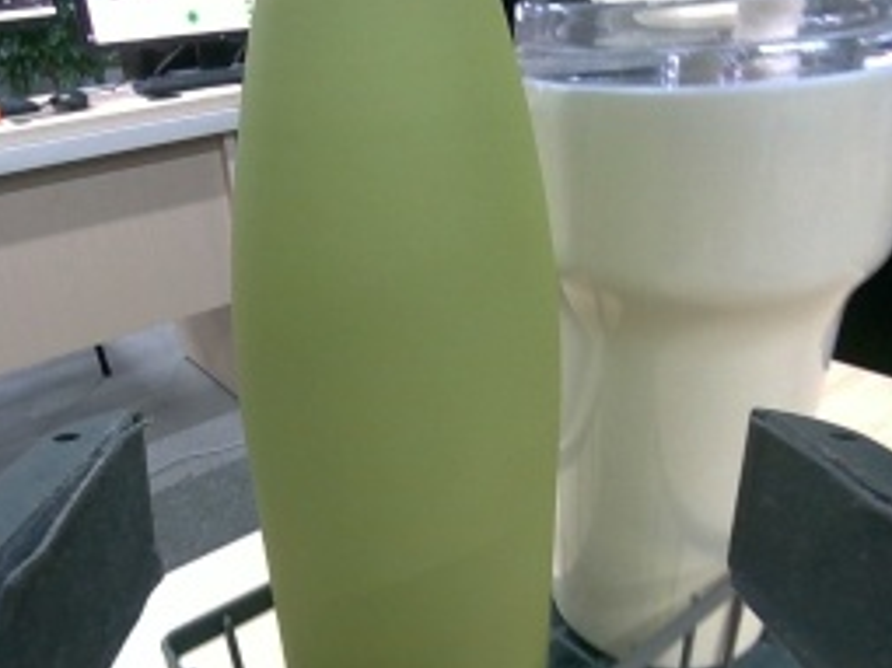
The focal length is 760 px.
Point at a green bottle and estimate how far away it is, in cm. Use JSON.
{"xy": [393, 396], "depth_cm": 12.9}
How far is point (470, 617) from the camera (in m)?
0.153
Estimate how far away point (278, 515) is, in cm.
15.2
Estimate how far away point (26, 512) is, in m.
0.074
